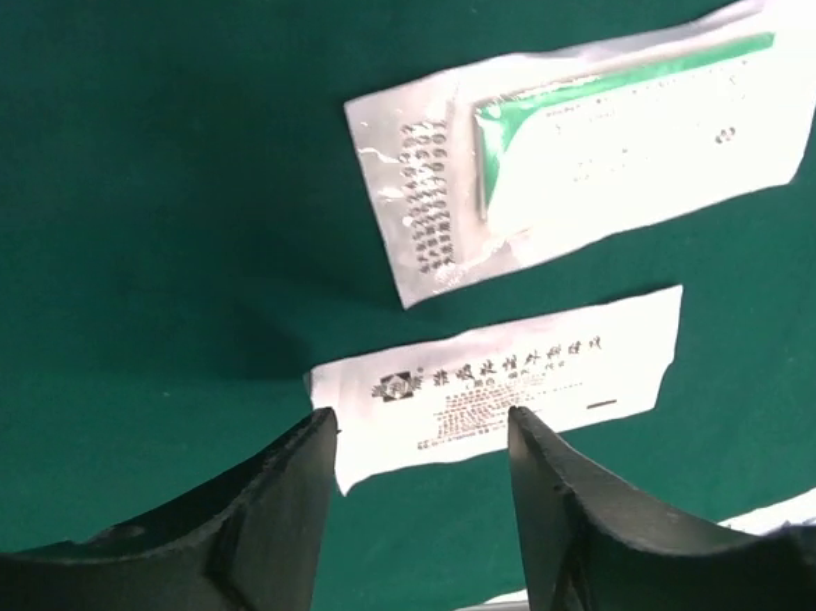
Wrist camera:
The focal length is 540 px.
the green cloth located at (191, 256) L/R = left
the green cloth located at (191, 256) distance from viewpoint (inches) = 5.0
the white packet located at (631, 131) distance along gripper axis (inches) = 2.0
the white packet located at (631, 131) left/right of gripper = right
